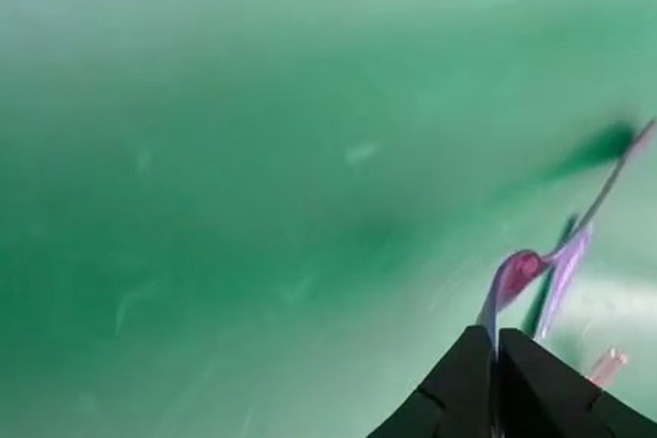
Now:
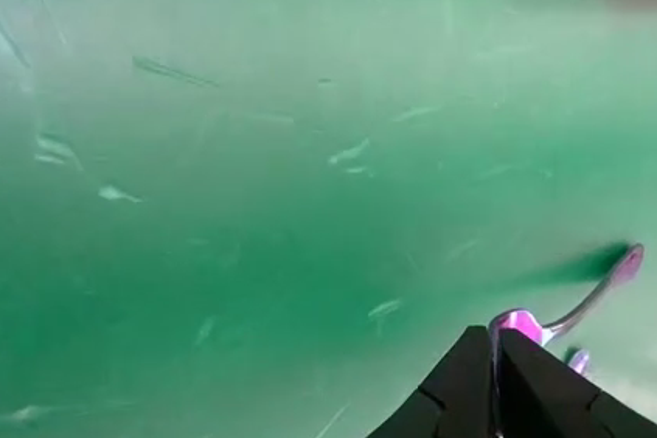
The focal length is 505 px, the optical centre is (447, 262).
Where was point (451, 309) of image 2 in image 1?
[436, 176]
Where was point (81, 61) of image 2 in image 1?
out of view
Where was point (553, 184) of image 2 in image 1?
[547, 37]
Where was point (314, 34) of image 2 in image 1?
out of view
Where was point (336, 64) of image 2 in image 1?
out of view
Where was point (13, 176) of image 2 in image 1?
out of view
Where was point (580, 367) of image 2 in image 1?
[581, 247]
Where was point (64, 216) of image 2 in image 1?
out of view
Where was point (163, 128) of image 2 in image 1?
out of view
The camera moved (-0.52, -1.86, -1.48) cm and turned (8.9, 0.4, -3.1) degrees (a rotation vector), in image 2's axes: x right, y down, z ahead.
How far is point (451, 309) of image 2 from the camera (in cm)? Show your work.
Same point in image 1: (436, 176)
Lens distortion: small
Corrected for the turn = (436, 176) rotated by (-8.9, -0.4, 3.1) degrees = (435, 255)
Parallax in y = 255 - 309 = -54 px
Pixels from centre = 255 - 262 = -7 px
Depth = (focal length * move down - pixels from centre * move ahead) / parallax = (505 * (-1.86) - (-7) * (-1.48)) / (-54) = (-939.3 - 10.36) / (-54) = -949.66 / (-54) = 17.6 cm
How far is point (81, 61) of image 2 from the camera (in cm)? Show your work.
Same point in image 1: out of view, so can't triangulate
Depth by eye ≈ 9.1 cm
